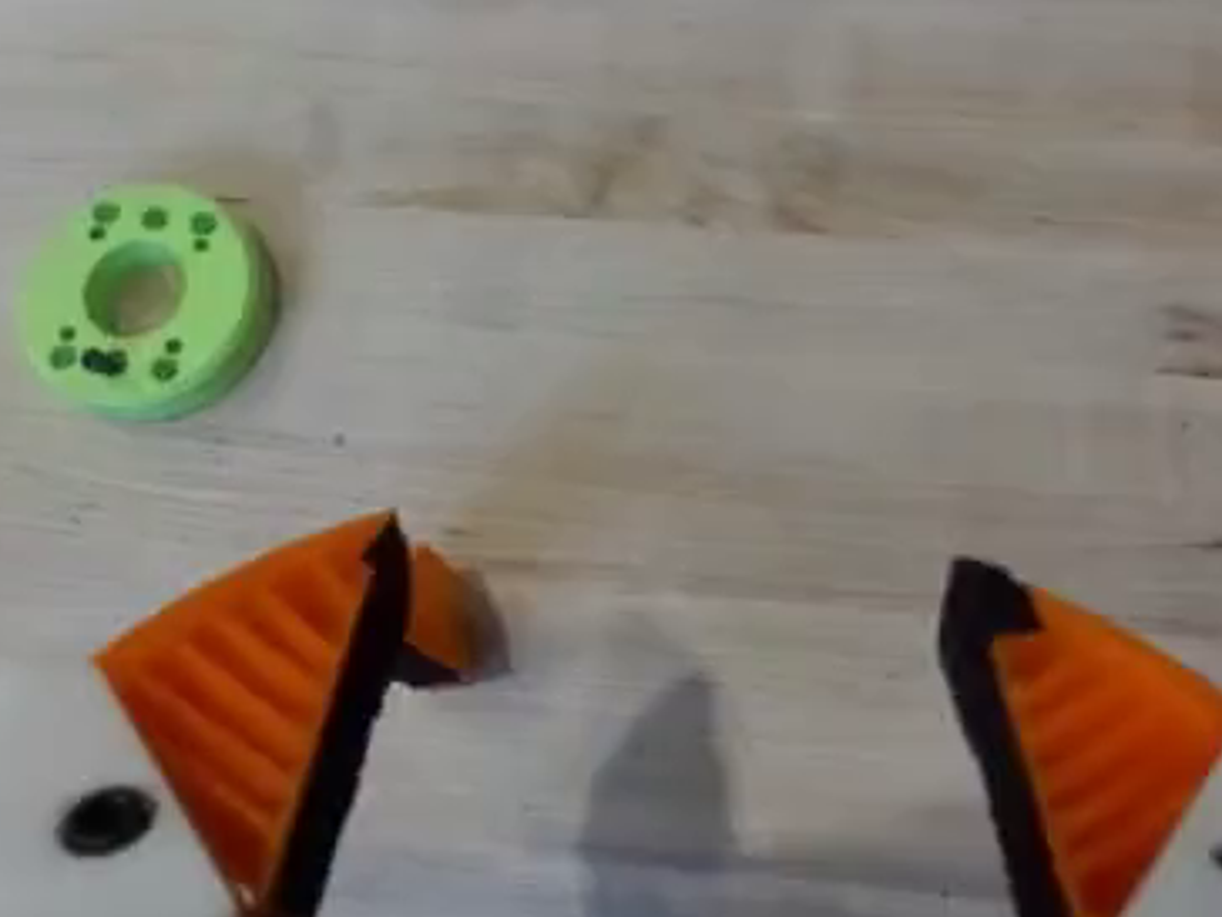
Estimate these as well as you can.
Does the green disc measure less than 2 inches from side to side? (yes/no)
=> No
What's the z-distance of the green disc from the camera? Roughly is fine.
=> 18 inches
